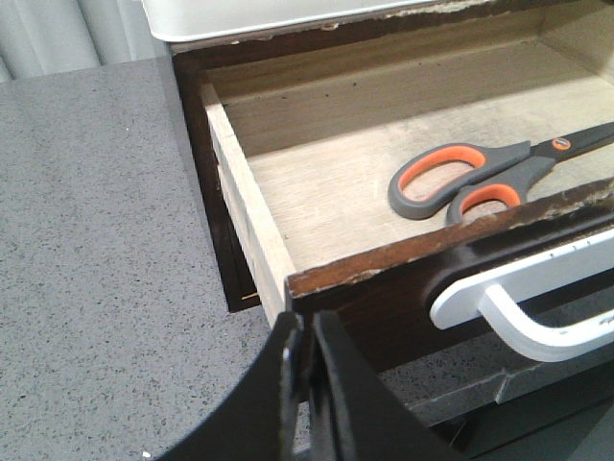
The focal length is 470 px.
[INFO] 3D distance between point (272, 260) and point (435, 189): 15.1 centimetres.
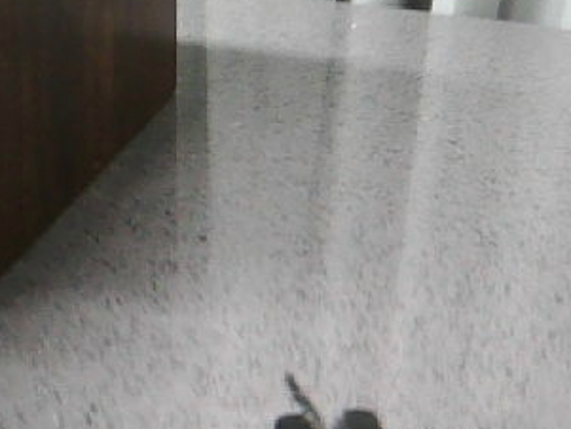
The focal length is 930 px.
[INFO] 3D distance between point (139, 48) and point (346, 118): 12.7 centimetres.
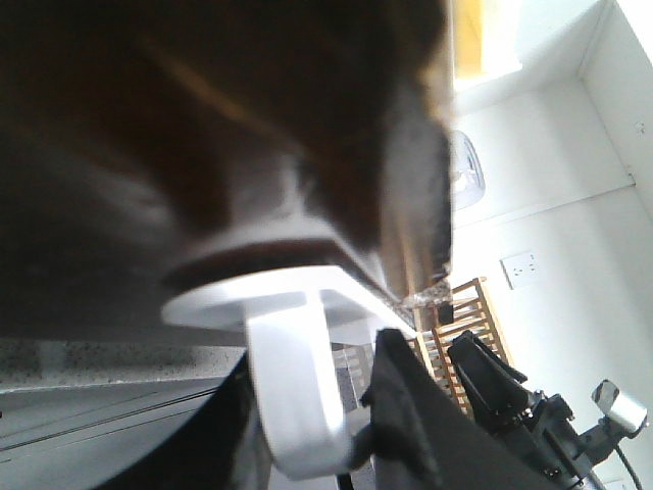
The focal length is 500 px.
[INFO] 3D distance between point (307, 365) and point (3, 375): 19.0 centimetres.
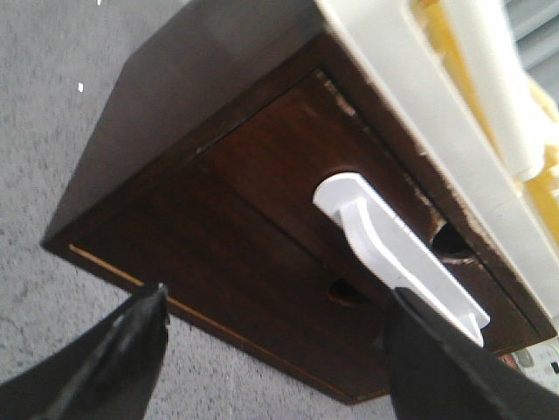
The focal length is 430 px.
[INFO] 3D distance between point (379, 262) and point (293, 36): 12.1 centimetres.
